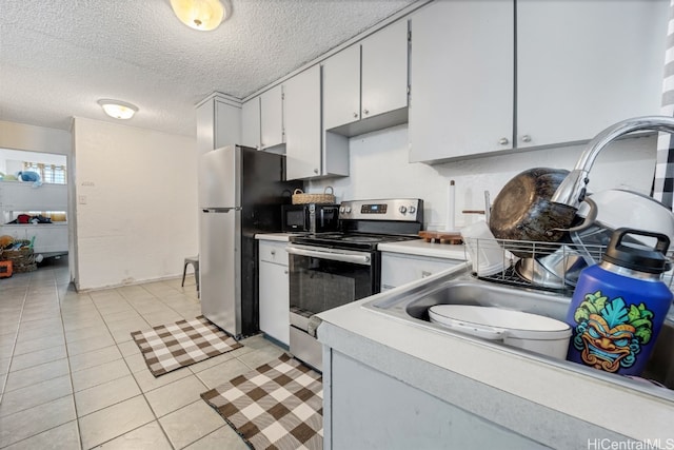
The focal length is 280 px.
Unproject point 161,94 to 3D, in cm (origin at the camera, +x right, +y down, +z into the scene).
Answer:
(-181, -135, 291)

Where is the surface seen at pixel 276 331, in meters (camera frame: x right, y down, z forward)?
(-0.47, 0.82, 2.16)

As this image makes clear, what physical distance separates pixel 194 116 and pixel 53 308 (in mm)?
2624

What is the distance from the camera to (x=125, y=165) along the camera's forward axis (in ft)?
12.9

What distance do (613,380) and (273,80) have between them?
2.87 m

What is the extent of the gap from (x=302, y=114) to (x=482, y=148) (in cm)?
146

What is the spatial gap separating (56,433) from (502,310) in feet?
6.42

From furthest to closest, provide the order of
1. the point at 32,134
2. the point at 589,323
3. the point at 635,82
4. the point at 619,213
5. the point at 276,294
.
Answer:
the point at 32,134 > the point at 276,294 > the point at 635,82 > the point at 619,213 > the point at 589,323

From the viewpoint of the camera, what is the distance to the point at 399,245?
144 centimetres

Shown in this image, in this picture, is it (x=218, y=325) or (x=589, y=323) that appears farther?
(x=218, y=325)

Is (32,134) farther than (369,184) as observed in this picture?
Yes

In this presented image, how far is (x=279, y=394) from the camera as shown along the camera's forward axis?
159 cm

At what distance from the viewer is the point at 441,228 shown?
1837mm

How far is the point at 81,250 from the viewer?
3.58 meters

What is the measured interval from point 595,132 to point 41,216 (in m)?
8.42

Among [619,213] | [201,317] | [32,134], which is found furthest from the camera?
[32,134]

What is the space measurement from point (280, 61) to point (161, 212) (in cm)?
315

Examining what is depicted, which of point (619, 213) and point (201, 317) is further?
point (201, 317)

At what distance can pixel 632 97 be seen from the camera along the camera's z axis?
1.08 m

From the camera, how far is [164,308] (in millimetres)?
3023

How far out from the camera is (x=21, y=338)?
7.38 ft

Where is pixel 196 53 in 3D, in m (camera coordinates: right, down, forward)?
(-1.08, -1.32, 2.17)

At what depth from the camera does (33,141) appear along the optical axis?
3799 mm
